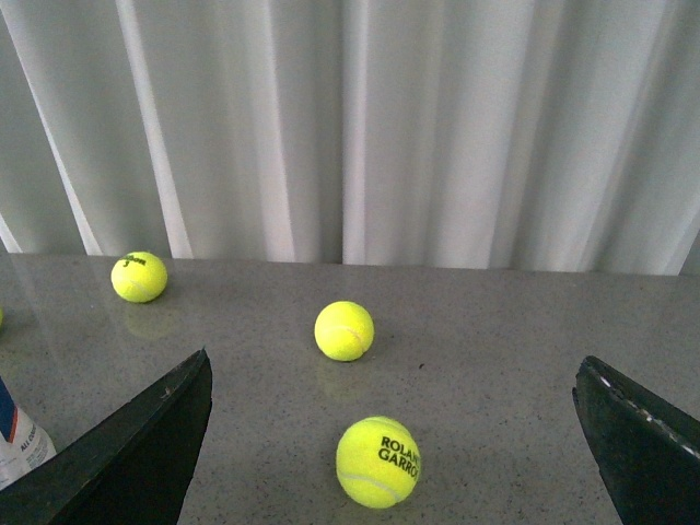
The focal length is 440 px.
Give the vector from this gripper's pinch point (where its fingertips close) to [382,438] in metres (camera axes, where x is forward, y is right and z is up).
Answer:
(0.237, 0.017, -0.110)

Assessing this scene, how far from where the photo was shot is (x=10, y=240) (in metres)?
0.70

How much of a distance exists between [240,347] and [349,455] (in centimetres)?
23.4

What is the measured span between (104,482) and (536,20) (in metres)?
0.61

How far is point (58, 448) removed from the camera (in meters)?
0.40

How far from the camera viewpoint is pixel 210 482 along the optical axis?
14.53 inches

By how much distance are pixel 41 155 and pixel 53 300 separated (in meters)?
0.22

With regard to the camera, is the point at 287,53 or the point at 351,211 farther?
the point at 351,211

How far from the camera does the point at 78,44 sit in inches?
22.15

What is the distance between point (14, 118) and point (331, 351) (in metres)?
0.57

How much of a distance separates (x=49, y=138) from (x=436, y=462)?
0.64 m

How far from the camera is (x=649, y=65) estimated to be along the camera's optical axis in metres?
0.53

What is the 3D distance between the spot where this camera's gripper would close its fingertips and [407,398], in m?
0.38

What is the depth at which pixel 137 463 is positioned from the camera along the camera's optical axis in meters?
0.07

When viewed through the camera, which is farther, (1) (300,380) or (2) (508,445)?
(1) (300,380)

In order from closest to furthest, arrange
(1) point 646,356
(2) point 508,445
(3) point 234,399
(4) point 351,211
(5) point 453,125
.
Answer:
(2) point 508,445, (3) point 234,399, (1) point 646,356, (5) point 453,125, (4) point 351,211

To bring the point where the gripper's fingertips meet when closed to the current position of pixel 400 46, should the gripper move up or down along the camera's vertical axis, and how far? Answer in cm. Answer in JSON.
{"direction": "up", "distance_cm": 29.6}

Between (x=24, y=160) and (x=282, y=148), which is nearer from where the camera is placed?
(x=282, y=148)

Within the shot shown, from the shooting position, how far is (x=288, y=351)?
516mm

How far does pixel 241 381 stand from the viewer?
1.551 ft

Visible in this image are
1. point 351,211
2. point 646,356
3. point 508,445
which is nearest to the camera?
point 508,445

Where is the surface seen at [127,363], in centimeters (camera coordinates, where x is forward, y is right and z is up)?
(49.7, -25.6, -11.0)

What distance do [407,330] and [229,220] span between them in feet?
1.13

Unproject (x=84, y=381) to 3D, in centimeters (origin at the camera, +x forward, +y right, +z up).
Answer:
(47.3, -29.1, -12.5)

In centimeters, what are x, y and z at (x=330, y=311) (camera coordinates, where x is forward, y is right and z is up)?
(48.4, -2.2, -4.8)

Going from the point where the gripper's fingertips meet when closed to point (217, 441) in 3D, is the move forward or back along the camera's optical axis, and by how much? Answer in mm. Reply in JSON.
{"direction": "forward", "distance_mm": 305}

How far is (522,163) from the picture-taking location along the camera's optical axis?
24.60 inches
